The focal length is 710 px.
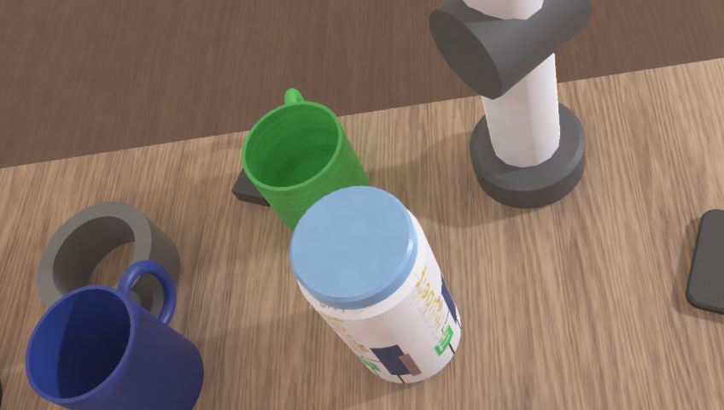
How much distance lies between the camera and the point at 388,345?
43.1 cm

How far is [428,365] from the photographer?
0.48m

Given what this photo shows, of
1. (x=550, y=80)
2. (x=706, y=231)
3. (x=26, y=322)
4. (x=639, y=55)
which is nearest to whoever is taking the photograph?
(x=550, y=80)

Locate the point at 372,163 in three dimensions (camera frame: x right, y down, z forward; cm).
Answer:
(0.9, -3.5, 60.8)

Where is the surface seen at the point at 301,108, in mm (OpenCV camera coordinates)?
(-48, -76, 564)

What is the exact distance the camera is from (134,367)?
470 millimetres

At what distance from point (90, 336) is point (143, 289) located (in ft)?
0.17

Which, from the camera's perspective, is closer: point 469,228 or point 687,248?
point 687,248

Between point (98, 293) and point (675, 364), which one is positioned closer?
point (675, 364)

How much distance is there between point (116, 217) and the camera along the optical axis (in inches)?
23.39

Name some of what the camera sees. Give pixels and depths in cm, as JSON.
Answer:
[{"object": "jar", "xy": [376, 283], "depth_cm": 37.9}, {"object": "mug", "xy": [100, 342], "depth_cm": 54.8}]

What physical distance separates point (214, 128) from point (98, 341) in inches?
40.59

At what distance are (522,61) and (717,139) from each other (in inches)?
8.51

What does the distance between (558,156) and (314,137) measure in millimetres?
201

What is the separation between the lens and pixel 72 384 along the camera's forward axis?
0.52m

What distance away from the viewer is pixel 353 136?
628 millimetres

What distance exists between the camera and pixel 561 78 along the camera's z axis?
1.35m

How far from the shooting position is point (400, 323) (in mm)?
411
